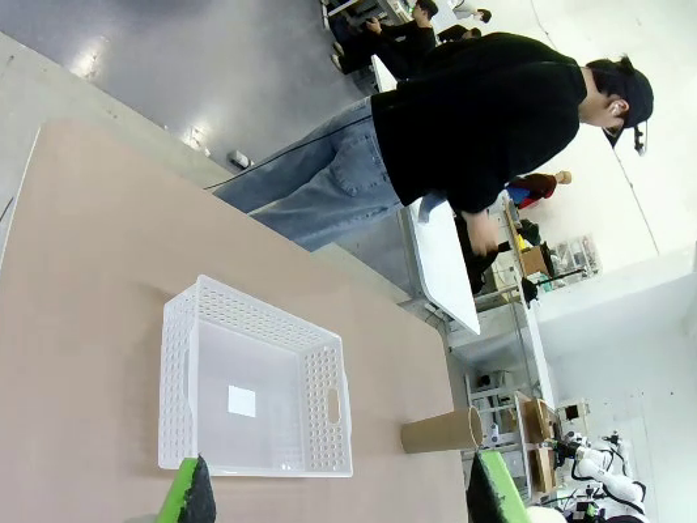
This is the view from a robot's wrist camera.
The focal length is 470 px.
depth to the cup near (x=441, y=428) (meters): 0.919
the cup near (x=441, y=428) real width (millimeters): 73
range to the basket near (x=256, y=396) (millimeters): 630
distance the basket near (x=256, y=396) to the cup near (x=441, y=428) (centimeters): 44.7
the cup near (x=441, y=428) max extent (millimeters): 171
